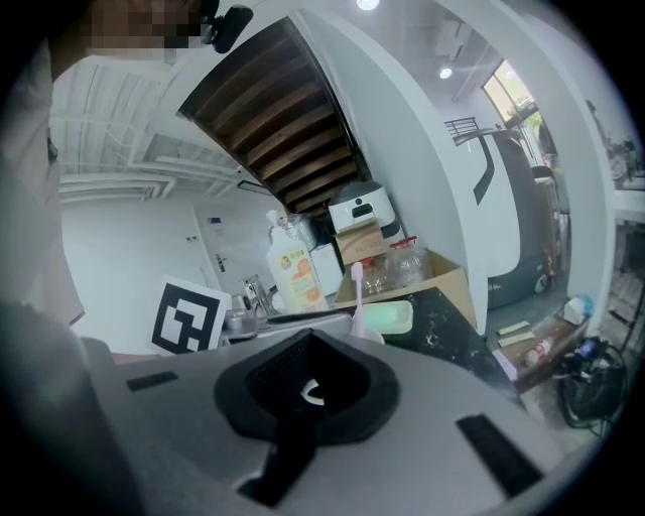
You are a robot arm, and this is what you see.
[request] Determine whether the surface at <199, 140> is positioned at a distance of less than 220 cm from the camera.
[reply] yes
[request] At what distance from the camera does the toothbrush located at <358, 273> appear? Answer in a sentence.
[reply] Relative to the camera, the toothbrush located at <358, 273> sits at a depth of 20 cm.
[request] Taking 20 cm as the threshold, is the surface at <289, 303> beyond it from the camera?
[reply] yes
